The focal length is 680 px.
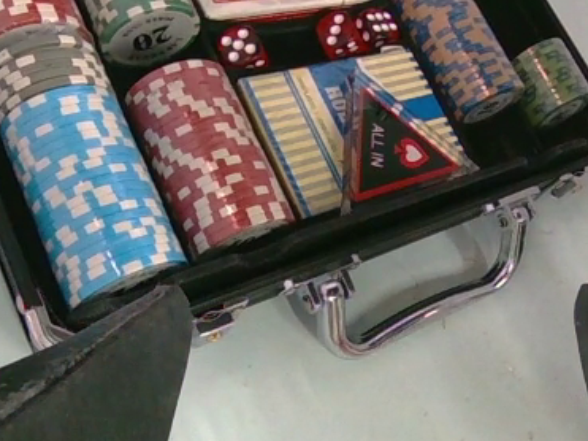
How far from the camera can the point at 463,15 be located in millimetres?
319

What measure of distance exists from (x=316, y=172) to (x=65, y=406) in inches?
7.47

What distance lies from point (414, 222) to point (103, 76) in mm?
129

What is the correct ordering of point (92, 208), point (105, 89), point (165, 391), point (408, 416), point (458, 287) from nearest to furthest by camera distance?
1. point (165, 391)
2. point (92, 208)
3. point (105, 89)
4. point (408, 416)
5. point (458, 287)

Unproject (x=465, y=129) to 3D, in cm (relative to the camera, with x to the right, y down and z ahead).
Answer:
(8.5, -4.5, 32.6)

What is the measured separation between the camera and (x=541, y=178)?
1.014 feet

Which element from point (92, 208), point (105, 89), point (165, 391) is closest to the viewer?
point (165, 391)

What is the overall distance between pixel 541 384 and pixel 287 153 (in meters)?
0.158

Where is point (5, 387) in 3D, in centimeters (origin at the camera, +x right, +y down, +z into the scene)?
(-3.7, 2.2, 9.5)

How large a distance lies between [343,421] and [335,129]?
0.119 m

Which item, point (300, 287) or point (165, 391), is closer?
point (165, 391)

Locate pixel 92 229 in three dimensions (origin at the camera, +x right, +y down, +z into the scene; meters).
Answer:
(-0.061, 0.003, 0.220)

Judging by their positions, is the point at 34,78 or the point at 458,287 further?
the point at 458,287

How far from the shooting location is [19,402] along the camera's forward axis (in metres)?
0.089

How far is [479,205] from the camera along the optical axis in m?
0.292

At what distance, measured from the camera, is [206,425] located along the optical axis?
252 millimetres

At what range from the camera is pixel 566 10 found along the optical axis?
430 mm

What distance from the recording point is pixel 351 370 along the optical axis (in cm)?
27.8

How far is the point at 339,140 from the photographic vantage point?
287 mm

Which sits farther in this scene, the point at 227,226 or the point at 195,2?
the point at 195,2

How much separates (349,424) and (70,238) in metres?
0.126

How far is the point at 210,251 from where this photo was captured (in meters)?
0.240
